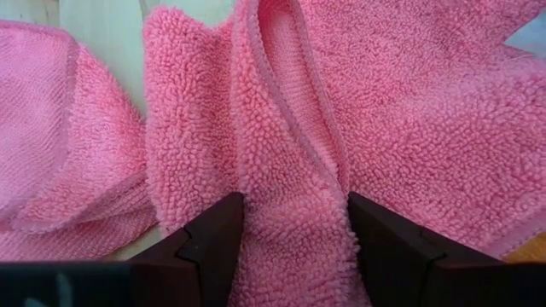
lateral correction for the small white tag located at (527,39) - right
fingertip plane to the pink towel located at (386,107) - 2.5 centimetres
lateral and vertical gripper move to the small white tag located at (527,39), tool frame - right 10.6 centimetres; up 6.1 centimetres
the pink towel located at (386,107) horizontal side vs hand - right
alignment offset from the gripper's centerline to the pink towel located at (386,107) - right 4.0 centimetres; up 3.2 centimetres
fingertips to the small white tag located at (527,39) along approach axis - 4.0 centimetres
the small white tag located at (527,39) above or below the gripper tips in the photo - above
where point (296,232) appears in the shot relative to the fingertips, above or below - below
